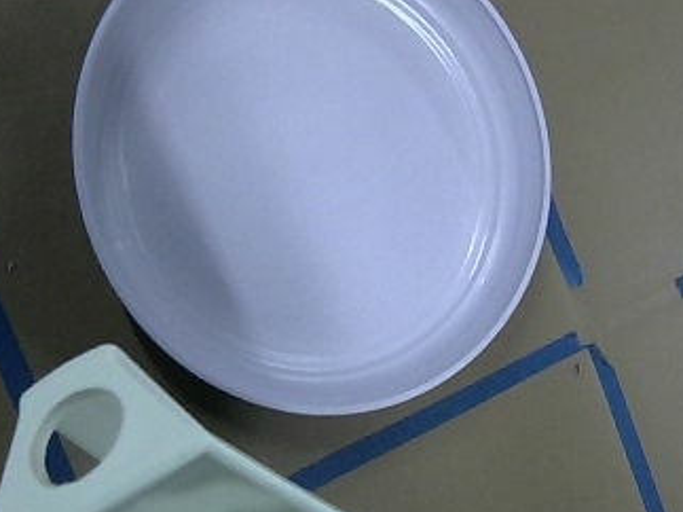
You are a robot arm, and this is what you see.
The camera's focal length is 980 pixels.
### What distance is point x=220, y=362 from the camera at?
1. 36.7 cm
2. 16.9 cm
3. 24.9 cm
1.

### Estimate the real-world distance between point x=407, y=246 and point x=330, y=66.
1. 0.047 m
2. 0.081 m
2.

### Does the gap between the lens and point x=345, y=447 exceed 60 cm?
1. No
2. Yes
1.

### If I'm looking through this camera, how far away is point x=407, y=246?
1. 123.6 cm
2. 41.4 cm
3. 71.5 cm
2.

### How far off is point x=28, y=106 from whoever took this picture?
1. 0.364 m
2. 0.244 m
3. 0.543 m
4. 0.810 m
1.

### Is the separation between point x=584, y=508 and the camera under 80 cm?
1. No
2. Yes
2.

